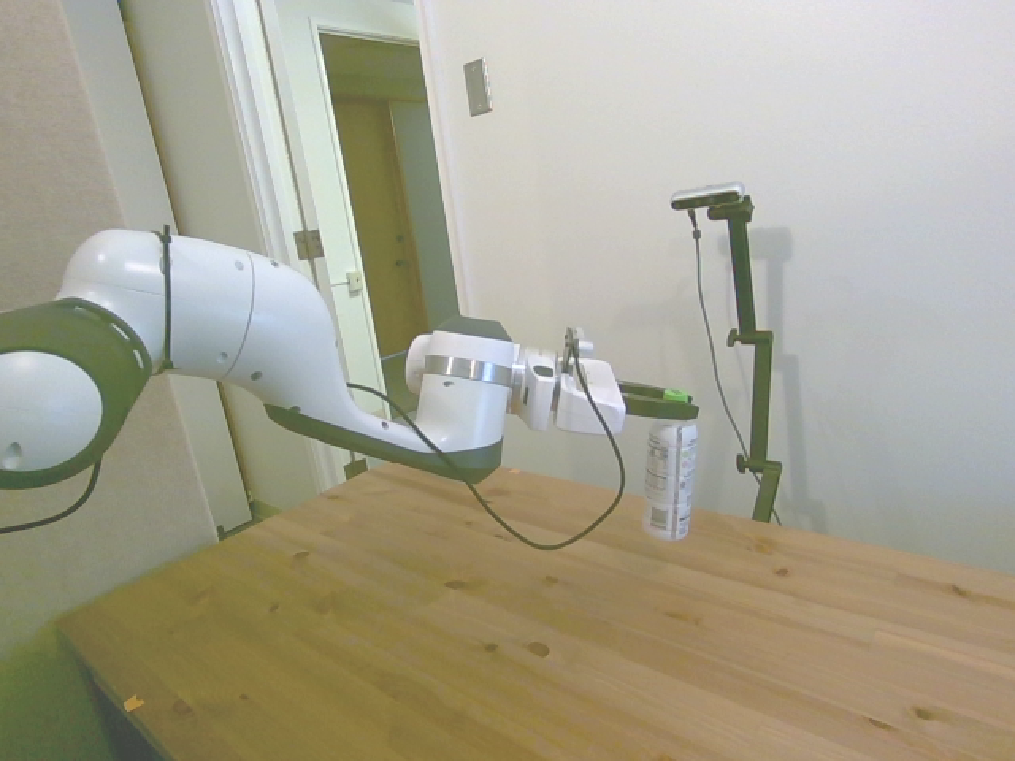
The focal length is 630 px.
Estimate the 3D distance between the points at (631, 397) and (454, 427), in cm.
22.7
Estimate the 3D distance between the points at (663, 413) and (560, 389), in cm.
14.6
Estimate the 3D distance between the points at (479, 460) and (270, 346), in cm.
24.1
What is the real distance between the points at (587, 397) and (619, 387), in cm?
11.8
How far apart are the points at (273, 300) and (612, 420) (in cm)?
36.6
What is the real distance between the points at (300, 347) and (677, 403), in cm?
44.4
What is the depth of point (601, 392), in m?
0.716
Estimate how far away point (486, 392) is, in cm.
64.8
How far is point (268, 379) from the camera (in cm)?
51.9
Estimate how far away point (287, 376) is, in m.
0.522
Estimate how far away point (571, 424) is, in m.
0.688
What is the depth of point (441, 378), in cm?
65.1
